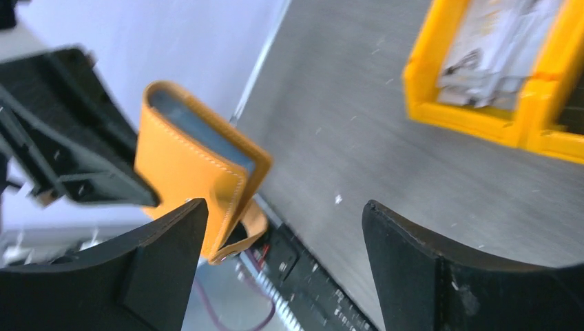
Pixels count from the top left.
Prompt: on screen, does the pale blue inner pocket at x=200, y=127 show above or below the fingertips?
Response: above

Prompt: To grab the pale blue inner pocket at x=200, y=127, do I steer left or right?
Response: left

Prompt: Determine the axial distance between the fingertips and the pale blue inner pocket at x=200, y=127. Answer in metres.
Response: approximately 0.026 m

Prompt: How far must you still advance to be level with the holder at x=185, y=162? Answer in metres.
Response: approximately 0.013 m

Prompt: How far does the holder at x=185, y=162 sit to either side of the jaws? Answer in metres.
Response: left 0.047 m

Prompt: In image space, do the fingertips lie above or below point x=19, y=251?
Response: above

